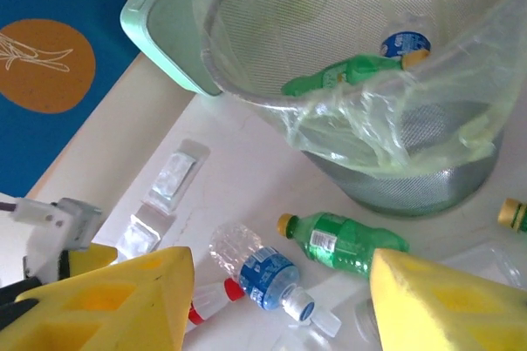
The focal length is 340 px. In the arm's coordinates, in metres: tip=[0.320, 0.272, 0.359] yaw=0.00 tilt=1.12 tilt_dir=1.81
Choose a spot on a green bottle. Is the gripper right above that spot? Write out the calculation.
Green bottle: pixel (336, 241)
Spot straight below the gripper: (426, 344)
Offset right in the picture ≈ -0.068 m
Offset up in the picture ≈ 0.098 m
Picture right, in the arm's axes = (cos(yaw), sin(yaw)) = (cos(0.00), sin(0.00)) = (1.000, 0.000)
Picture up, in the arm's axes = (-sin(yaw), cos(yaw)) = (0.000, 1.000)
Move = offset right × picture right + offset up × picture up = -0.068 × (1.000, 0.000) + 0.098 × (0.000, 1.000) = (-0.068, 0.098) m
New position = tip + move = (0.320, 0.272) + (-0.068, 0.098) = (0.252, 0.370) m
Distance to move = √((-0.068)² + 0.098²) = 0.119 m
Lined up (within 0.02 m)? 0.119 ≥ 0.02, so no
